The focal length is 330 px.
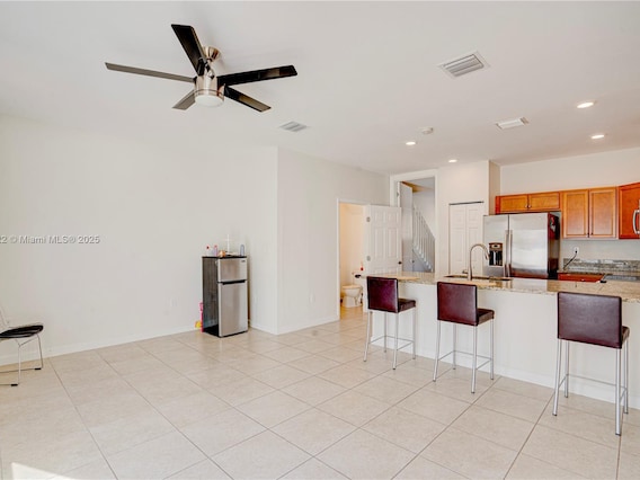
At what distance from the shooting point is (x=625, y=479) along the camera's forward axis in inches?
78.6

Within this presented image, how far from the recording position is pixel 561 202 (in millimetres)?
5439

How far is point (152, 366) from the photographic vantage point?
379cm

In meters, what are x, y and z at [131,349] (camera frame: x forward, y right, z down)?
(4.38, -2.50, 1.45)

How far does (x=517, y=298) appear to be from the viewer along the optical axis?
3457mm

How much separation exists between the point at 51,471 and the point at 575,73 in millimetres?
4799

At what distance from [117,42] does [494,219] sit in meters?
5.55

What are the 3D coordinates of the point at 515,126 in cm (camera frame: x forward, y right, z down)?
(409, 237, -138)

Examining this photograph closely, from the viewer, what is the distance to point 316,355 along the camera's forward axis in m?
4.17

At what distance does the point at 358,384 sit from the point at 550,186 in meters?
4.96

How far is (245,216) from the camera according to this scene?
18.7ft

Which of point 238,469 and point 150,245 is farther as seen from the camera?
point 150,245

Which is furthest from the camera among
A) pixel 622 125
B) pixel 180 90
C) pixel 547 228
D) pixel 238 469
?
pixel 547 228

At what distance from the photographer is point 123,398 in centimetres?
302

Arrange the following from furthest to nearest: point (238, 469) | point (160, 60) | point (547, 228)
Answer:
point (547, 228)
point (160, 60)
point (238, 469)

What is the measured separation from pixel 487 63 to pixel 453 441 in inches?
113

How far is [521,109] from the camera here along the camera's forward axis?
3591mm

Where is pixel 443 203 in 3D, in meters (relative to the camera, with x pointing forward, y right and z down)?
(6.42, 2.36, -0.70)

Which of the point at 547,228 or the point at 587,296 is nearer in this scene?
the point at 587,296

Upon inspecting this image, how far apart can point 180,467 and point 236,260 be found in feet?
10.8

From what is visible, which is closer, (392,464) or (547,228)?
(392,464)

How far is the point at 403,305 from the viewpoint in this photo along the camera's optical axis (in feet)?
12.6

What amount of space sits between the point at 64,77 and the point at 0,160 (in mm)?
1835
